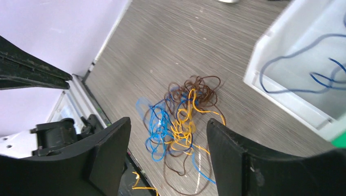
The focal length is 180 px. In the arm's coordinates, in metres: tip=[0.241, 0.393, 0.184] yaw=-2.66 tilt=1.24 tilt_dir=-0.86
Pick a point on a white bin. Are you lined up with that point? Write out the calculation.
White bin: pixel (285, 96)
Going straight down, the gripper lands at: (226, 136)
Gap right in the picture ≈ 0.090 m
Gap up in the picture ≈ 0.040 m
Picture right, in the arm's axes = (cos(yaw), sin(yaw)) = (cos(-2.66), sin(-2.66)) = (-0.886, -0.463)
Picture up, in the arm's axes = (-sin(yaw), cos(yaw)) = (0.463, -0.886)
Move = gap right · picture right + gap up · picture up = 0.090 · (-0.886, -0.463) + 0.040 · (0.463, -0.886) = (-0.061, -0.077) m
New position = tip + move = (0.241, 0.393) + (-0.061, -0.077) = (0.180, 0.316) m
Distance to move = √((-0.061)² + (-0.077)²) = 0.098 m
Lined up (within 0.02 m)? 0.098 ≥ 0.02, so no
